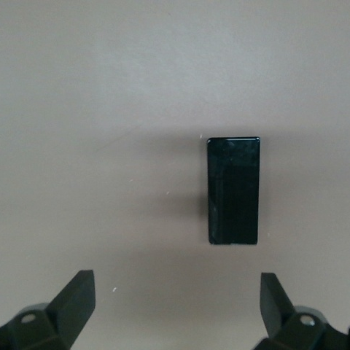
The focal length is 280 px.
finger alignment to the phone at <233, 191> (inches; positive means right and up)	[2.4, 0.6]
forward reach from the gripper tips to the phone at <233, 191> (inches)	8.8
